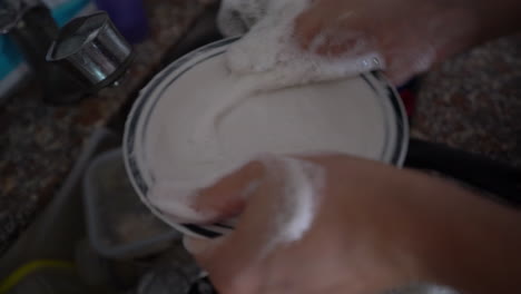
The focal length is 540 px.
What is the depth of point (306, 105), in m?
0.41
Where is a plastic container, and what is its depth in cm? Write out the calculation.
Location: (120, 213)
Endpoints: (91, 163), (145, 256)
Apparent size = sqrt((145 - 91)^2 + (256 - 163)^2) = 108 px
True size ≈ 12.0 cm
Distance from the camera = focal length * true size / apparent size = 540 * 12.0 / 108 = 60.0 cm
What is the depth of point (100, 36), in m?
0.38
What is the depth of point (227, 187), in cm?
34.8
